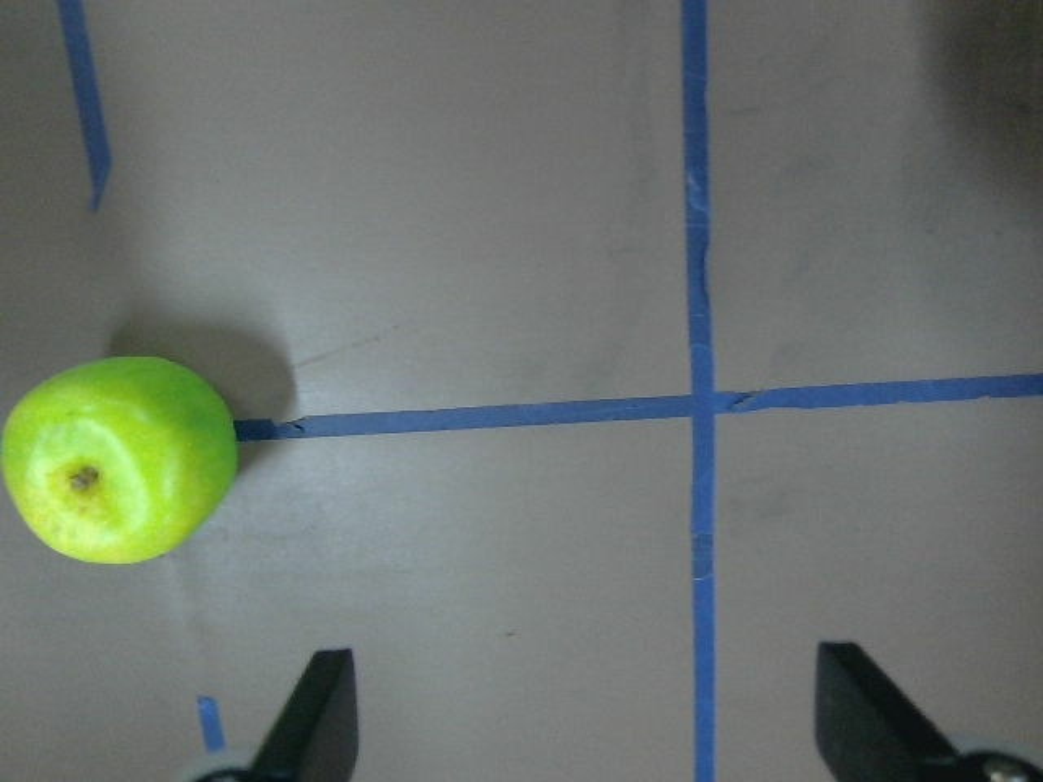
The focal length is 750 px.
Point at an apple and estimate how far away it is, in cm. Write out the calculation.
Location: (118, 456)
Edges: (89, 364), (153, 556)
Apparent span = √((153 - 89)² + (556 - 364)²) = 202 px
Physical span ≈ 7.7 cm
Distance from the camera = focal length × physical span / apparent span = 750 × 7.7 / 202 = 28.6 cm
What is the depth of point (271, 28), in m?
0.290
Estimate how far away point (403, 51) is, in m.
0.291
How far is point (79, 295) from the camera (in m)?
0.320
